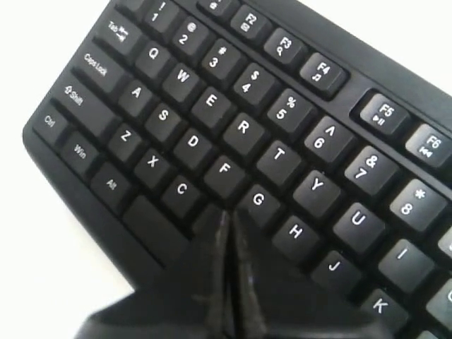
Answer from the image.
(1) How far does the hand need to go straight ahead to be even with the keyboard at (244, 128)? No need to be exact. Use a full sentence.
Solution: Along the gripper's pointing direction, the keyboard at (244, 128) lies ahead of the fingertips by 4 cm.
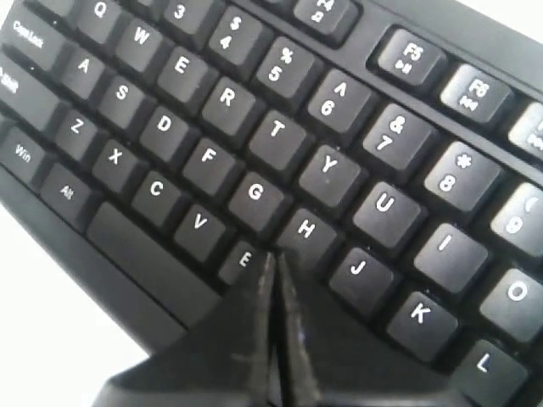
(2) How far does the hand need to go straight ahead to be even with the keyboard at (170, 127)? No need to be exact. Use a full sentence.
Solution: Along the gripper's pointing direction, the keyboard at (170, 127) lies ahead of the fingertips by 3 cm.
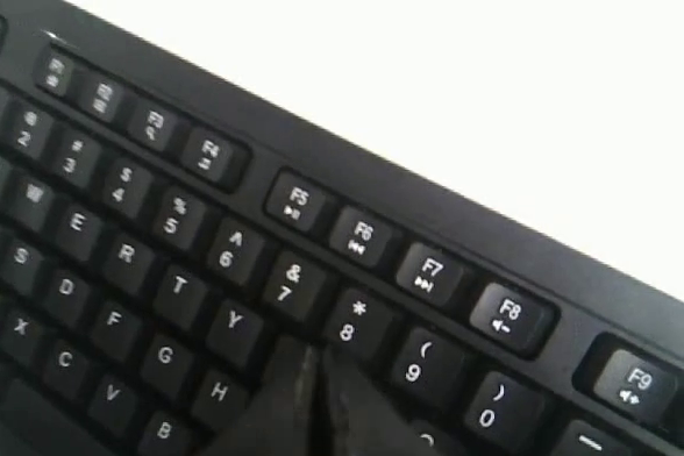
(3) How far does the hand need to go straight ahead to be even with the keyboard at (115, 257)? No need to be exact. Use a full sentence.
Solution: Along the gripper's pointing direction, the keyboard at (115, 257) lies ahead of the fingertips by 6 cm.
